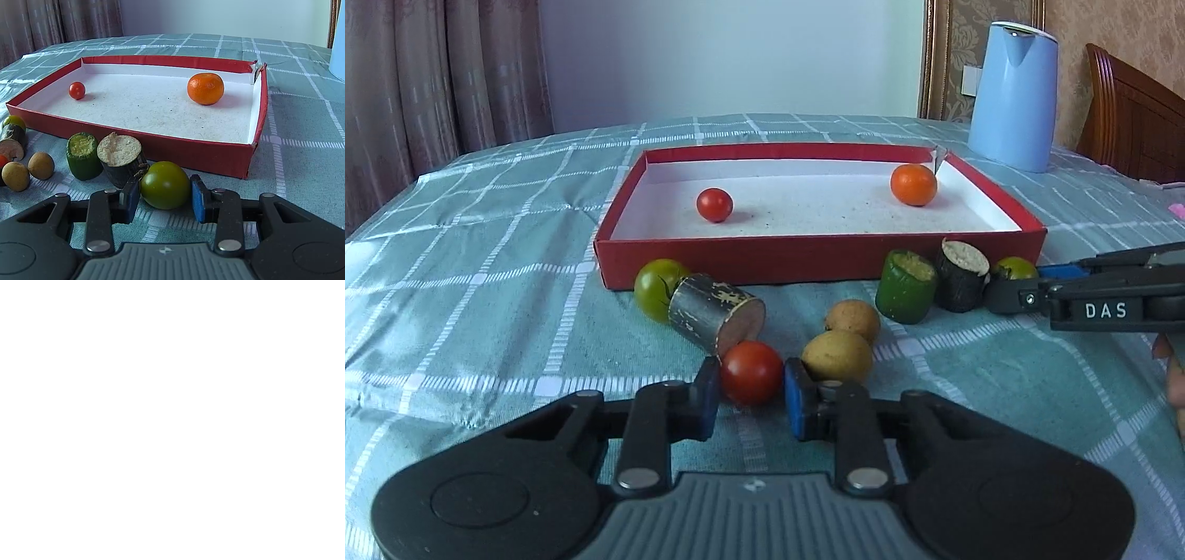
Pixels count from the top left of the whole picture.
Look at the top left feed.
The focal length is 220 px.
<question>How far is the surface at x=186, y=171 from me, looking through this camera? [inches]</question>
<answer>7.3in</answer>
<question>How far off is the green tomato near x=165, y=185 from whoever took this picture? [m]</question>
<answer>0.125m</answer>
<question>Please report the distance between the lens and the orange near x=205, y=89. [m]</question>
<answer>0.253m</answer>
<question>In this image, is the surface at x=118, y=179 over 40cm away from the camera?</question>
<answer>no</answer>
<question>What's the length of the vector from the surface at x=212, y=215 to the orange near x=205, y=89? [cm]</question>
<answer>18.6cm</answer>
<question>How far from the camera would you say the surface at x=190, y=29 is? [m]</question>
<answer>1.111m</answer>
